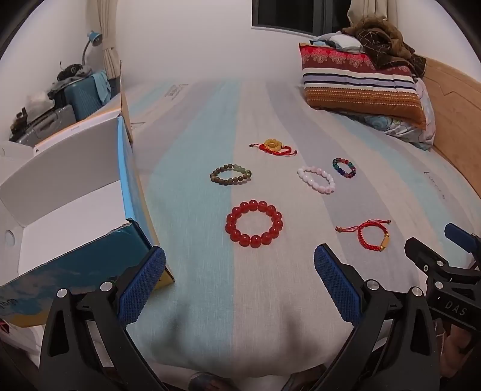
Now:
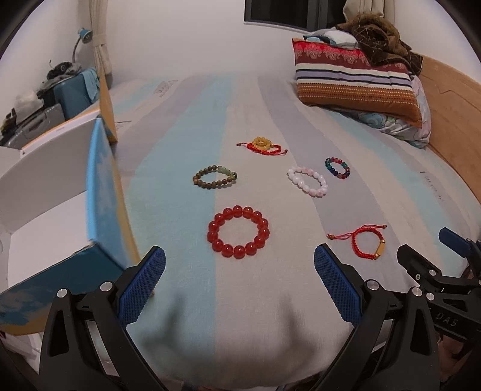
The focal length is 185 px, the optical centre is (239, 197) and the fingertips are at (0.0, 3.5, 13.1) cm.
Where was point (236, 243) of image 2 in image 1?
[253, 233]
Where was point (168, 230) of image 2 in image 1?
[188, 223]
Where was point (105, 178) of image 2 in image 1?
[130, 172]
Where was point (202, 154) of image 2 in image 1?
[216, 154]
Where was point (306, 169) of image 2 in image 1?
[315, 168]
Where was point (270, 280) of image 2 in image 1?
[283, 267]
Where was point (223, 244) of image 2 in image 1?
[241, 234]
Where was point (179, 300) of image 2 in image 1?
[198, 289]
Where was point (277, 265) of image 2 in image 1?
[290, 254]
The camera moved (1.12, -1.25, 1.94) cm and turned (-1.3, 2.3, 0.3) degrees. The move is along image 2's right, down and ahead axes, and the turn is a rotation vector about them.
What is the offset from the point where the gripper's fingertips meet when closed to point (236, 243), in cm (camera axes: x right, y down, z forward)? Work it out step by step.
Same point in image 1: (253, 233)
Lens distortion: small
With the camera's turn undone = (253, 233) rotated by (1.3, -2.3, -0.3) degrees = (246, 229)
Disparity in y = 229 - 243 = -14 px
Pixels from centre = 229 - 197 = 32 px
Depth = (focal length · move down - pixels from centre · move ahead) / disparity = (185 · (-1.25) - 32 · 1.94) / (-14) = (-231.25 - 62.08) / (-14) = -293.33 / (-14) = 21.0 cm
Right of the camera = (x - centre x) · depth / focal length = (236 - 239) · 21.0 / 185 = -0.3 cm
Down from the camera = (y - centre y) · depth / focal length = (243 - 197) · 21.0 / 185 = 5.2 cm
From the fingertips = (right, down, depth) - fingertips = (-0.3, 5.2, 21.0) - (0.0, 3.5, 13.1) = (-0.3, 1.7, 7.9) cm
If I closed now, would that point be between the fingertips? no
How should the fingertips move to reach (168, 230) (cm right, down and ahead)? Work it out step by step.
Same point in image 1: (188, 223)
Lens distortion: too large to triangulate
Estimated depth ≈ 21.8 cm
Right of the camera ≈ -8.9 cm
Down from the camera ≈ 4.1 cm
From the fingertips = (right, down, depth) - fingertips = (-8.9, 4.1, 21.8) - (0.0, 3.5, 13.1) = (-8.9, 0.6, 8.7) cm
If I closed now, would that point be between the fingertips? no
